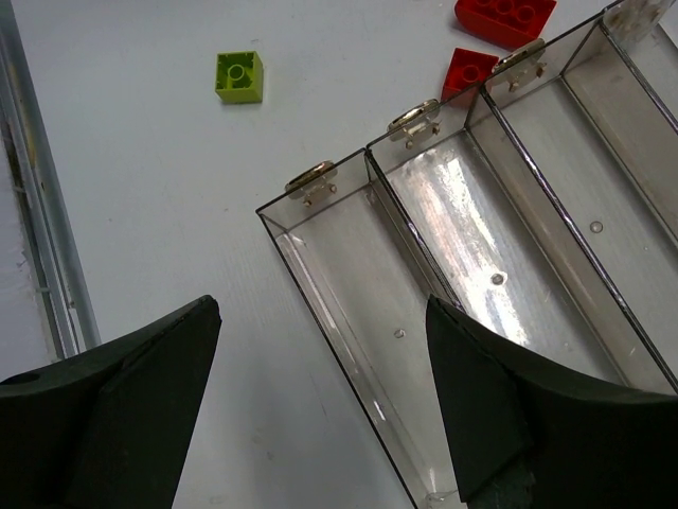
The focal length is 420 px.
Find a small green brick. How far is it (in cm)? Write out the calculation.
Position in the image: (238, 69)
Endpoints: (239, 52), (239, 102)
Size in the image = 102 − 52 = 50 px
Actual size ≈ 3.7 cm
Depth = focal length × actual size / size in the image = 420 × 3.7 / 50 = 31.1 cm
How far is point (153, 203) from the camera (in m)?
0.342
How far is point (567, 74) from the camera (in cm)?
29.7
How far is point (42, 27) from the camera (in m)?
0.377
